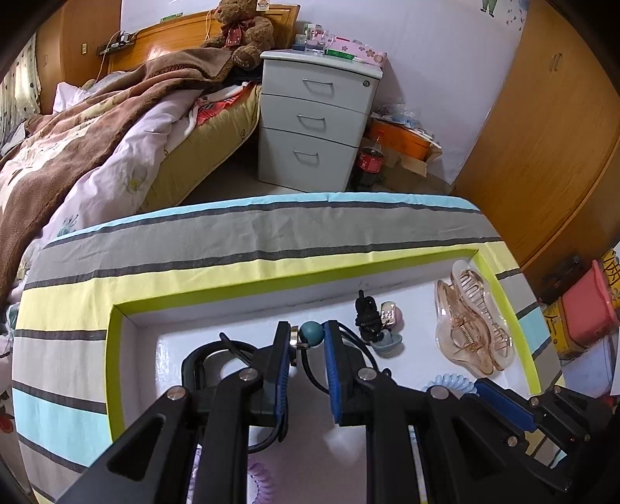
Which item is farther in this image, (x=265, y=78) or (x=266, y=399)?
(x=265, y=78)

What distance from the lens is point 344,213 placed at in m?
0.213

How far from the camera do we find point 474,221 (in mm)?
257

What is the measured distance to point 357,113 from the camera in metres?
0.672

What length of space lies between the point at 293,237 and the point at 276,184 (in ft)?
2.905

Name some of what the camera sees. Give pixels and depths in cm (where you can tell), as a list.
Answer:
- black wristband (193, 358): 10.7 cm
- bed (97, 128)
- teal bead (310, 333): 11.7 cm

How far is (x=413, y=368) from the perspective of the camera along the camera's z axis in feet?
0.457

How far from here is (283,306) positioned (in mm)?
149

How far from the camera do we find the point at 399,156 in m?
0.936

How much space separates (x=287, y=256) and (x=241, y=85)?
0.869 meters

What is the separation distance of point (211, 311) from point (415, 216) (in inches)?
8.38

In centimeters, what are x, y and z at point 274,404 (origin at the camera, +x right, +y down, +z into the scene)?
(-1.0, 4.5, 6.8)

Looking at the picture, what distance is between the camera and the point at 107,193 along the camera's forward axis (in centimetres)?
28.8

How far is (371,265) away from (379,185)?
1048 mm

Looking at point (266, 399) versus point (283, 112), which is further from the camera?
point (283, 112)

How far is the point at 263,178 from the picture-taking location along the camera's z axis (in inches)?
38.78

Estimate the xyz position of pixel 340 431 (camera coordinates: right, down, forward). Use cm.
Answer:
(1.9, 9.4, 11.2)

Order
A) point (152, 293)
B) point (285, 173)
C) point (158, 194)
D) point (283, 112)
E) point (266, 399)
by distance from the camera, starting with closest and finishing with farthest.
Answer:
point (266, 399) < point (152, 293) < point (158, 194) < point (283, 112) < point (285, 173)
